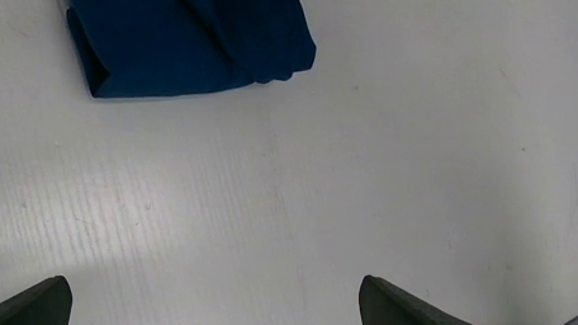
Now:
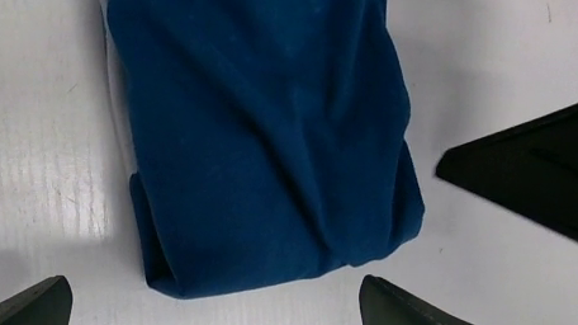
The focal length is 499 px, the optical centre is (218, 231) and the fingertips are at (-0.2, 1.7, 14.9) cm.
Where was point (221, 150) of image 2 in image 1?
out of view
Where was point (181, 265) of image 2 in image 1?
[114, 65]
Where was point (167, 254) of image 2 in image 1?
[103, 60]
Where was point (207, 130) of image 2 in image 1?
out of view
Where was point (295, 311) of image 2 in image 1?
[225, 127]
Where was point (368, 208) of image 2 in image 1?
[258, 26]
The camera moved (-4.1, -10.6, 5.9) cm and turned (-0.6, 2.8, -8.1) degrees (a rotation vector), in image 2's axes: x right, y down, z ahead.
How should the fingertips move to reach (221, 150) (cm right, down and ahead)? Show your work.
Same point in image 1: out of view, so can't triangulate
Estimated depth ~ 18.6 cm
Right of the camera = (x - centre x) * depth / focal length = (221 - 218) * 18.6 / 499 = 0.1 cm
Down from the camera = (y - centre y) * depth / focal length = (150 - 231) * 18.6 / 499 = -3.0 cm
Offset = (right, down, depth) - fingertips = (0.1, -3.0, 18.6) - (-0.2, 1.7, 14.9) = (0.3, -4.7, 3.7) cm
Is that point where the fingertips would close? no
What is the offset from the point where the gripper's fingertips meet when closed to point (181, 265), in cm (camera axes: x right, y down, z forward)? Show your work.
Same point in image 1: (114, 65)
Lens distortion: small
With the camera's turn undone = (114, 65) rotated by (0.6, -2.8, 8.1) degrees = (113, 43)
Disparity in y = 43 - 265 = -222 px
Pixels from centre = 43 - 231 = -188 px
Depth = (focal length * move down - pixels from centre * move ahead) / disparity = (499 * (-10.6) - (-188) * 5.9) / (-222) = (-5289.4 - (-1109.2)) / (-222) = -4180.2 / (-222) = 18.8 cm
Right of the camera = (x - centre x) * depth / focal length = (181 - 218) * 18.8 / 499 = -1.4 cm
Down from the camera = (y - centre y) * depth / focal length = (265 - 231) * 18.8 / 499 = 1.3 cm
Offset = (right, down, depth) - fingertips = (-1.4, 1.3, 18.8) - (-0.2, 1.7, 14.9) = (-1.2, -0.4, 3.9) cm
Is that point where the fingertips would close? no
